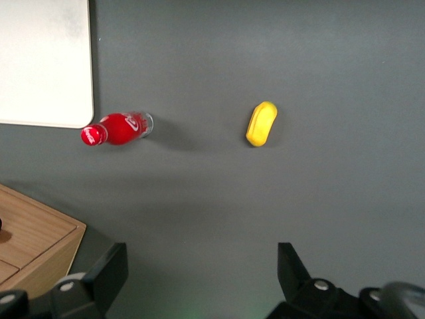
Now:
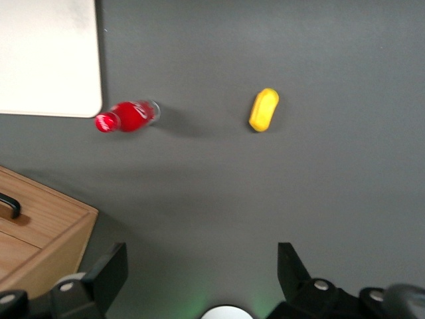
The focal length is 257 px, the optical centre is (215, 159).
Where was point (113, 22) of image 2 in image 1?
[108, 31]
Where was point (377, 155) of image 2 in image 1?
[379, 173]
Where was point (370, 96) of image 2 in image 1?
[371, 111]
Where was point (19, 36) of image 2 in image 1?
[10, 43]
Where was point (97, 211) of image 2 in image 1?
[85, 226]
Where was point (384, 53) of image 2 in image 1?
[386, 68]
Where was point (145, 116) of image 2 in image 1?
[136, 128]
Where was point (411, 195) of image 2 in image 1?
[415, 215]
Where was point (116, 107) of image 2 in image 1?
[106, 118]
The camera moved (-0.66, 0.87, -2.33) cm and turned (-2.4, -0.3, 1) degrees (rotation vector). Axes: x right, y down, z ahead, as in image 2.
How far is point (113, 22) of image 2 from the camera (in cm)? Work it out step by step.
Same point in image 1: (108, 31)
Lens distortion: small
Without the rotation = (108, 31) rotated by (2.4, 0.3, -1) degrees = (105, 20)
Parallax in x = 105 - 113 = -8 px, too small to triangulate
Depth: about 48.8 cm
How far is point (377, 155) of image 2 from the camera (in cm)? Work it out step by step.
Same point in image 1: (379, 173)
Lens distortion: small
Without the rotation = (379, 173) rotated by (2.4, 0.3, -1) degrees = (381, 159)
Parallax in x = 381 - 377 = 4 px, too small to triangulate
Depth: about 52.6 cm
